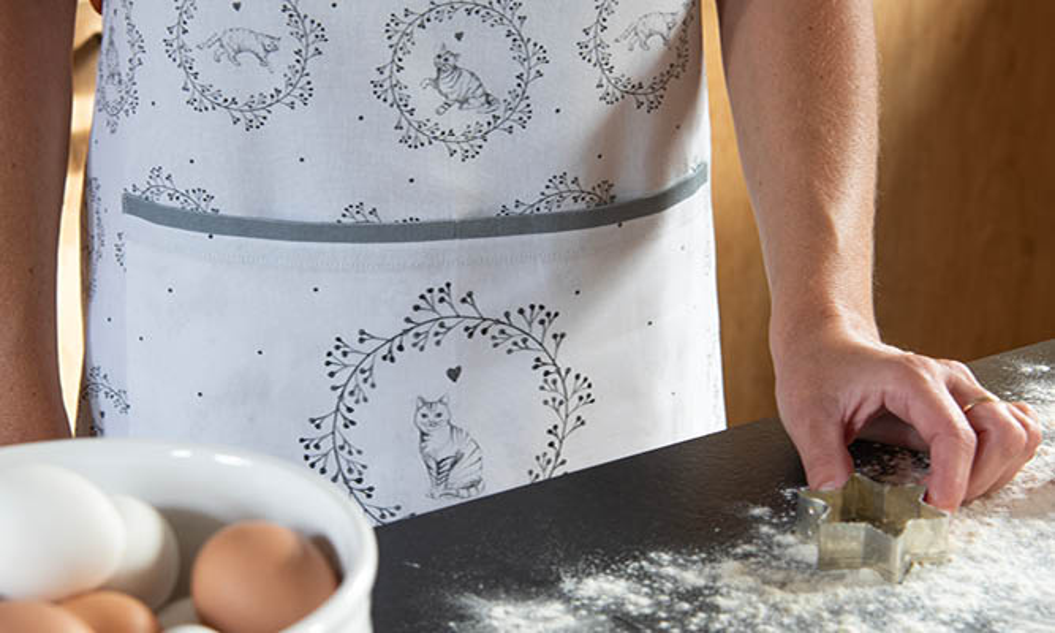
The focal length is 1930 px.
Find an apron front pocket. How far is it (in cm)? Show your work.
Position in the image: (427, 341)
Edge pixels: (128, 341), (717, 341)
Size in the image = 717 − 128 = 589 px
Actual size ≈ 36.4 cm
Depth = focal length × actual size ÷ size in the image = 1930 × 36.4 ÷ 589 = 119.3 cm
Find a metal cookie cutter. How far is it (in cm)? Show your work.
Position in the image: (873, 527)
Edge pixels: (796, 518), (948, 537)
Size in the image = √((948 − 796)² + (537 − 518)²) = 153 px
Actual size ≈ 7.4 cm
Depth = focal length × actual size ÷ size in the image = 1930 × 7.4 ÷ 153 = 93.3 cm
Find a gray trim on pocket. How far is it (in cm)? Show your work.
Position in the image: (412, 230)
Edge pixels: (122, 211), (706, 182)
Size in the image = √((706 − 122)² + (211 − 182)²) = 585 px
Actual size ≈ 35.8 cm
Depth = focal length × actual size ÷ size in the image = 1930 × 35.8 ÷ 585 = 118.1 cm
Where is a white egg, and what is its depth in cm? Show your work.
Position in the image: (146, 554)
Edge pixels: (136, 499), (152, 608)
Size in the image = √((152 − 136)² + (608 − 499)²) = 110 px
Actual size ≈ 4.2 cm
Depth = focal length × actual size ÷ size in the image = 1930 × 4.2 ÷ 110 = 73.7 cm
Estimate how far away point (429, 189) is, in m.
1.165
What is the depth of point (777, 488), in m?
1.004
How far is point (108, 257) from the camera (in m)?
1.245
